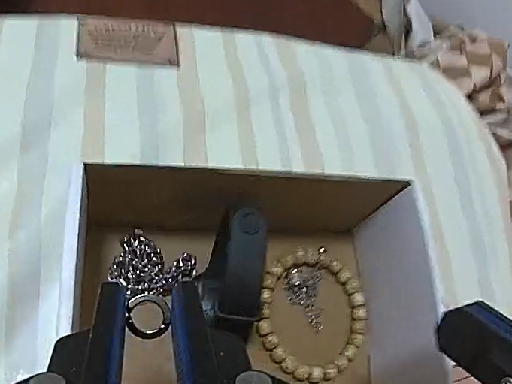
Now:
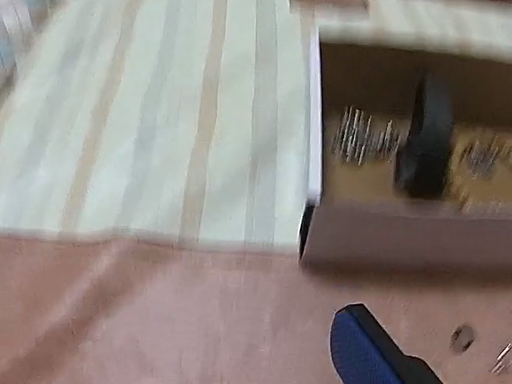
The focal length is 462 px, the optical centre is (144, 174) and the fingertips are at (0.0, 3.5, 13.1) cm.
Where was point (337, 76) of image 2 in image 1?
[109, 200]
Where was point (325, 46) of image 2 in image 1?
[92, 168]
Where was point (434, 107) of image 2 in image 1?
[242, 249]
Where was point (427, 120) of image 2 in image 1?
[232, 264]
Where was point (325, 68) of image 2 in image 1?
[91, 197]
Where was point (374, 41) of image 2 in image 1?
[166, 165]
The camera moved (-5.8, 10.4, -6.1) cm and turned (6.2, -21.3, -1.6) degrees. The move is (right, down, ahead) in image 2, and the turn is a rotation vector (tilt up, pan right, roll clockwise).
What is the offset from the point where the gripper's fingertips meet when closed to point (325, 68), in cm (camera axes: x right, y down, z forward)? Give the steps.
In image 1: (91, 197)
Lens distortion: large, but it has little effect on this depth
Without the rotation = (91, 197) rotated by (-6.2, 21.3, 1.6) degrees = (265, 250)
Shift in y = 250 - 68 = 182 px
Pixels from centre = 250 - 174 = 76 px
Depth = (focal length × move down - pixels from centre × move ahead) / shift = (462 × 10.4 - 76 × (-6.1)) / 182 = (4804.8 - (-463.6)) / 182 = 5268.4 / 182 = 28.9 cm
Right of the camera ≈ 12.2 cm
Down from the camera ≈ -7.1 cm
Offset = (right, down, depth) - fingertips = (12.2, -7.1, 28.9) - (0.0, 3.5, 13.1) = (12.2, -10.6, 15.8) cm
Is that point where the fingertips would close? no
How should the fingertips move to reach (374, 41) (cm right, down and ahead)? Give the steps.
In image 1: (166, 165)
Lens distortion: too large to triangulate
Depth ≈ 25.3 cm
Right of the camera ≈ 14.3 cm
Down from the camera ≈ -8.2 cm
Offset = (right, down, depth) - fingertips = (14.3, -8.2, 25.3) - (0.0, 3.5, 13.1) = (14.3, -11.7, 12.2) cm
Is that point where the fingertips would close? no
